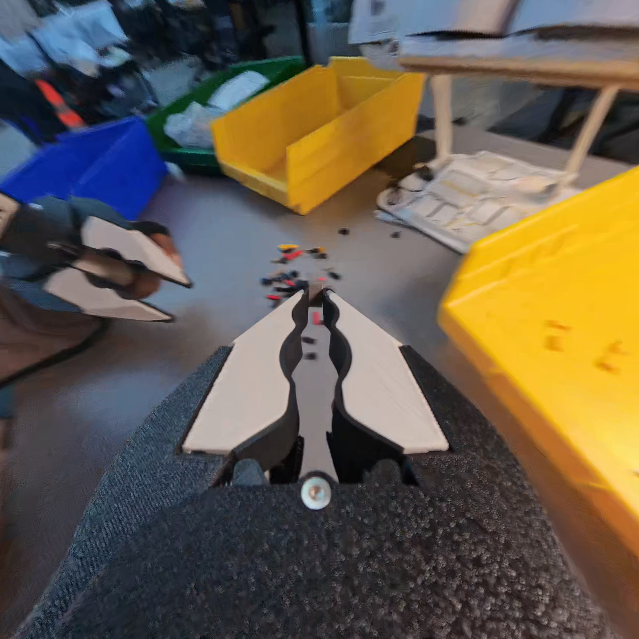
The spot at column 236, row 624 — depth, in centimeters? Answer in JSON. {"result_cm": 4}
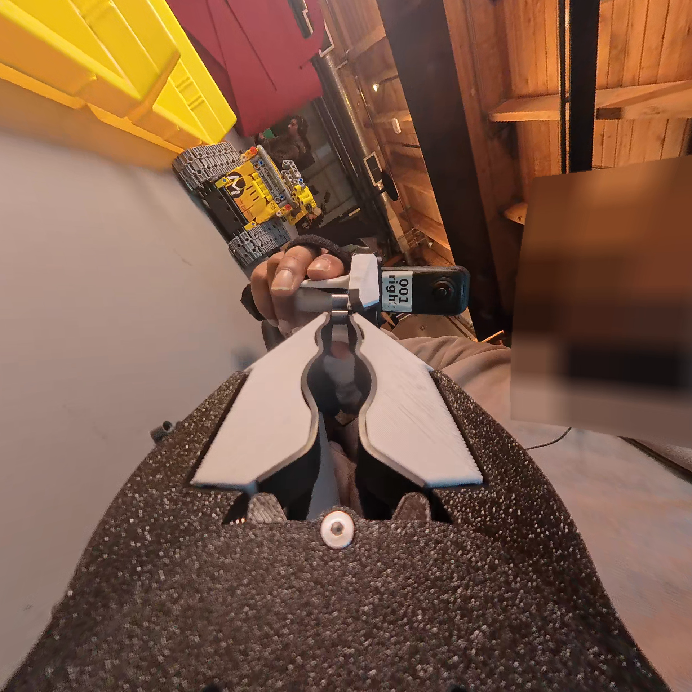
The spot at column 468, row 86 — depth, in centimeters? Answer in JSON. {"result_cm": 323}
